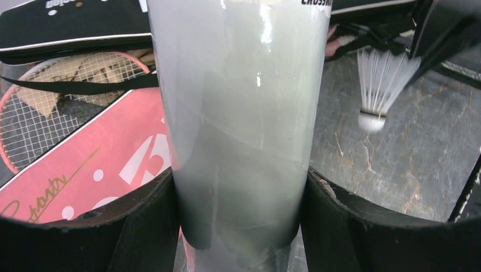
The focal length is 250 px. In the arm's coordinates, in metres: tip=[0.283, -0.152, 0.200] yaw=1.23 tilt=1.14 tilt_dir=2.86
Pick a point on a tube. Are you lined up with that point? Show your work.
Tube: pixel (239, 48)
Going straight down, the gripper lands at: (241, 167)
Offset right in the picture ≈ 0.011 m
Offset up in the picture ≈ 0.022 m
Picture right, in the arm's axes = (cos(yaw), sin(yaw)) = (cos(1.23), sin(1.23)) = (0.334, 0.942)
Picture up, in the arm's axes = (-sin(yaw), cos(yaw)) = (-0.942, 0.334)
Move = offset right · picture right + offset up · picture up = 0.011 · (0.334, 0.942) + 0.022 · (-0.942, 0.334) = (-0.017, 0.018) m
Target = tip + move = (0.283, -0.152) + (-0.017, 0.018) = (0.266, -0.134) m
Length of the move = √((-0.017)² + 0.018²) = 0.025 m
Lined up (within 0.02 m)? 0.025 ≥ 0.02, so no
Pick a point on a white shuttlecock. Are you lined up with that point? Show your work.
White shuttlecock: pixel (388, 70)
Going straight down, the gripper lands at: (241, 167)
Offset right in the picture ≈ 0.129 m
Offset up in the picture ≈ 0.099 m
Picture right, in the arm's axes = (cos(yaw), sin(yaw)) = (cos(1.23), sin(1.23)) = (0.334, 0.942)
Picture up, in the arm's axes = (-sin(yaw), cos(yaw)) = (-0.942, 0.334)
Move = offset right · picture right + offset up · picture up = 0.129 · (0.334, 0.942) + 0.099 · (-0.942, 0.334) = (-0.050, 0.155) m
Target = tip + move = (0.283, -0.152) + (-0.050, 0.155) = (0.233, 0.003) m
Length of the move = √((-0.050)² + 0.155²) = 0.163 m
Lined up (within 0.02 m)? 0.163 ≥ 0.02, so no
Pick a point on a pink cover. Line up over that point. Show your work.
Pink cover: pixel (112, 156)
Going straight down, the gripper lands at: (241, 167)
Offset right in the picture ≈ -0.193 m
Offset up in the picture ≈ 0.038 m
Picture right, in the arm's axes = (cos(yaw), sin(yaw)) = (cos(1.23), sin(1.23)) = (0.334, 0.942)
Picture up, in the arm's axes = (-sin(yaw), cos(yaw)) = (-0.942, 0.334)
Move = offset right · picture right + offset up · picture up = -0.193 · (0.334, 0.942) + 0.038 · (-0.942, 0.334) = (-0.100, -0.169) m
Target = tip + move = (0.283, -0.152) + (-0.100, -0.169) = (0.183, -0.321) m
Length of the move = √((-0.100)² + (-0.169)²) = 0.196 m
Already lined up (within 0.02 m)? 0.196 ≥ 0.02, so no
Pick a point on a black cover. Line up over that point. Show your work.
Black cover: pixel (92, 25)
Going straight down, the gripper lands at: (241, 167)
Offset right in the picture ≈ -0.217 m
Offset up in the picture ≈ 0.209 m
Picture right, in the arm's axes = (cos(yaw), sin(yaw)) = (cos(1.23), sin(1.23)) = (0.334, 0.942)
Picture up, in the arm's axes = (-sin(yaw), cos(yaw)) = (-0.942, 0.334)
Move = offset right · picture right + offset up · picture up = -0.217 · (0.334, 0.942) + 0.209 · (-0.942, 0.334) = (-0.269, -0.135) m
Target = tip + move = (0.283, -0.152) + (-0.269, -0.135) = (0.014, -0.287) m
Length of the move = √((-0.269)² + (-0.135)²) = 0.301 m
Already lined up (within 0.02 m)? 0.301 ≥ 0.02, so no
